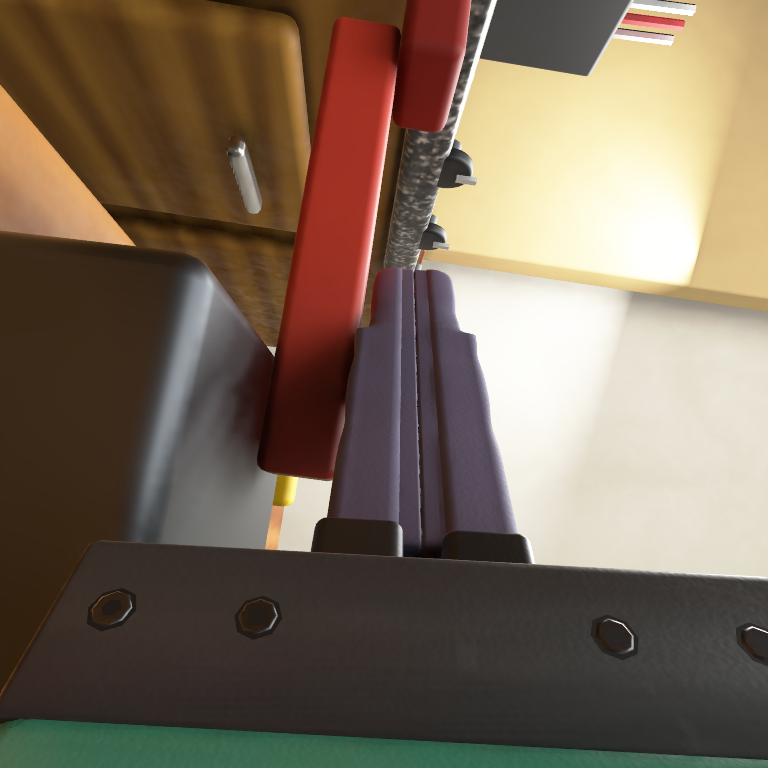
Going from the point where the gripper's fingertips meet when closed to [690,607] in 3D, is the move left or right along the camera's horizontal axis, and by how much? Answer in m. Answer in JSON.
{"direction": "right", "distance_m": 0.025}

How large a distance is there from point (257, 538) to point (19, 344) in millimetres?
82

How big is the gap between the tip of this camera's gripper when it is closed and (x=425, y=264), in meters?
1.479

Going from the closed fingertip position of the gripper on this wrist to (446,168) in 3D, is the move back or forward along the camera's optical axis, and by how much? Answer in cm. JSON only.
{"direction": "forward", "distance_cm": 30.7}

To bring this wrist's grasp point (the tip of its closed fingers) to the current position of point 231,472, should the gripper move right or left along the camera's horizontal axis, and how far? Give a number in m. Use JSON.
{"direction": "left", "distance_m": 0.041}

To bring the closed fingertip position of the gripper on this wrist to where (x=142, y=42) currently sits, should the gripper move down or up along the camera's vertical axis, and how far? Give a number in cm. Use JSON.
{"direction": "up", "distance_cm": 20.3}

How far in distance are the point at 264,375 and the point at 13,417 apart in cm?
5.8

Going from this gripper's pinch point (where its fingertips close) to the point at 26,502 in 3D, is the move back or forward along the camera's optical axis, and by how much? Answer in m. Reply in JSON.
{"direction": "back", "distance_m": 0.085}

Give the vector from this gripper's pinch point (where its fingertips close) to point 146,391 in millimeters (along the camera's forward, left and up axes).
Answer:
(-81, 45, -28)

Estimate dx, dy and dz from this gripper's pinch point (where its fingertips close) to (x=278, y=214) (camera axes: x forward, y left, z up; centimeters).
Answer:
(41.2, 12.0, 15.2)

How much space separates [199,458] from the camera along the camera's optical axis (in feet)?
0.317

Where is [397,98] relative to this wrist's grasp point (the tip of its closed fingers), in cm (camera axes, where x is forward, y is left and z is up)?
(0.1, 0.4, 6.0)

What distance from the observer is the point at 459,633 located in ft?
0.184

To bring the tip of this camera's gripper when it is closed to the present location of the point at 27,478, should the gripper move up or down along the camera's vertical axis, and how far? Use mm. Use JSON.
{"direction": "down", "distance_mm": 41}

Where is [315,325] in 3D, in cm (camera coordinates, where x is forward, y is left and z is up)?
(13.6, 1.7, 1.5)

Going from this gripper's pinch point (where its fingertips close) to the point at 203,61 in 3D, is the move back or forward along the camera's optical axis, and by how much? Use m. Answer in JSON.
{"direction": "forward", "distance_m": 0.212}

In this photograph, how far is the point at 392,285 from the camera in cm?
14.9

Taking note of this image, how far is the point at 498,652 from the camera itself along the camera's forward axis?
0.055 metres

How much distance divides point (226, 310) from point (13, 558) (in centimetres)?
5.1

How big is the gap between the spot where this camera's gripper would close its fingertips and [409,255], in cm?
49.5
